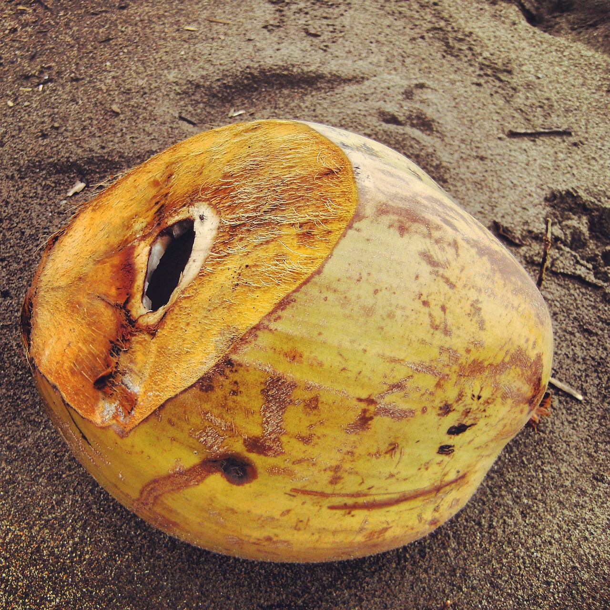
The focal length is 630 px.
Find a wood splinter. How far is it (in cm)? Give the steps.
Position in the image: (544, 255)
Edges: (538, 289), (549, 218)
Size in pixels = sqrt((549 - 538)^2 + (289 - 218)^2) = 72 px
Real size: about 4.4 cm
Distance from the camera = focal length * real size / size in pixels = 630 * 4.4 / 72 = 38.5 cm
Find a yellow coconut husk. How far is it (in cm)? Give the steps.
Position in the image: (285, 344)
Edges: (25, 307), (545, 381)
Size in pixels = sqrt((545 - 25)^2 + (381 - 307)^2) = 525 px
Real size: about 21.7 cm
Distance from the camera = focal length * real size / size in pixels = 630 * 21.7 / 525 = 26.0 cm
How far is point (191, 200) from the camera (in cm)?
27.0
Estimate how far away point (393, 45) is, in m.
0.47
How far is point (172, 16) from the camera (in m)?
0.47
